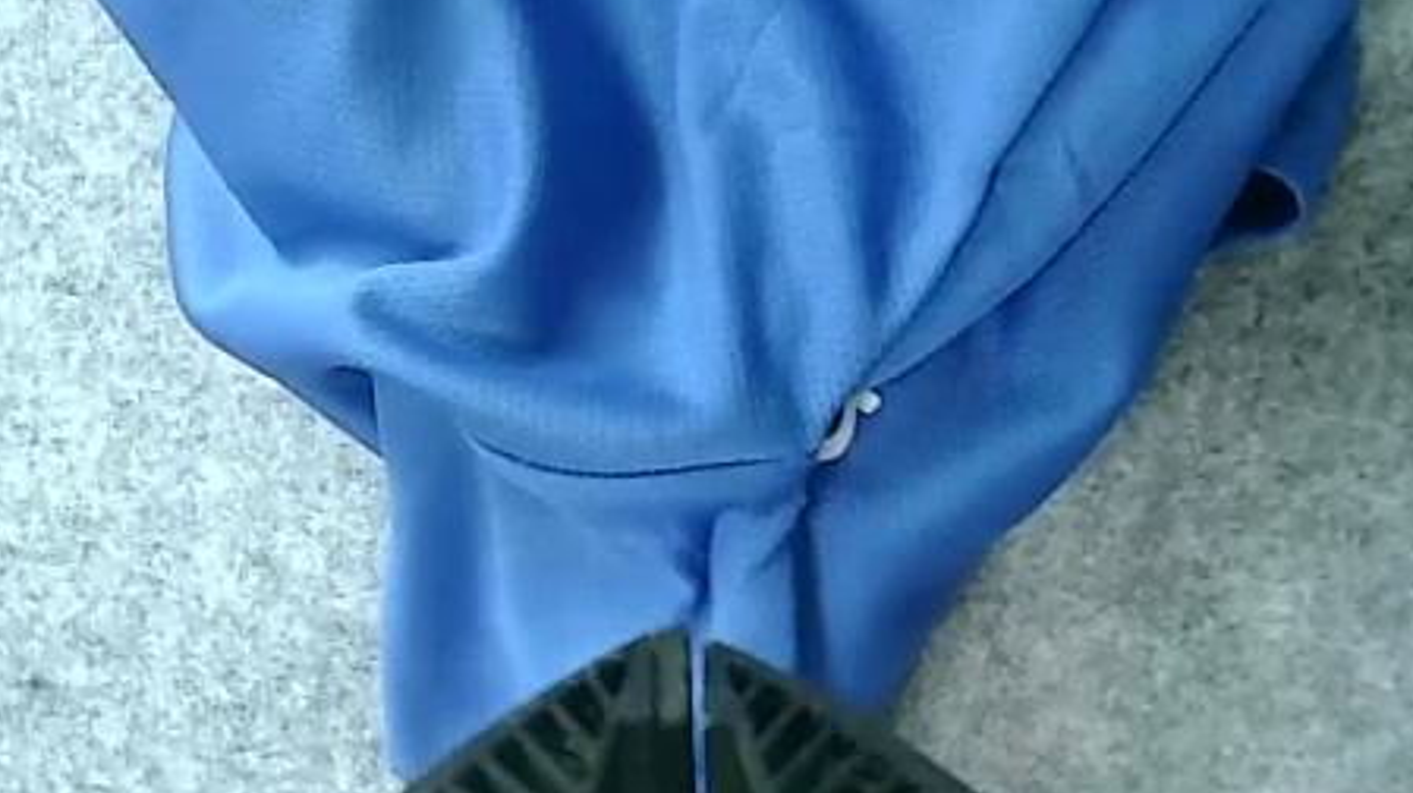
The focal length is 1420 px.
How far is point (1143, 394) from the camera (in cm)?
20.7
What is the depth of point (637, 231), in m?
0.185
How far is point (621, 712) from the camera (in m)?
0.119
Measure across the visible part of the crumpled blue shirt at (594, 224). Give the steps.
Actual size: about 16.2 cm
Opposite edges: (168, 224), (1301, 224)
Apparent size = 1301 - 168 = 1133 px
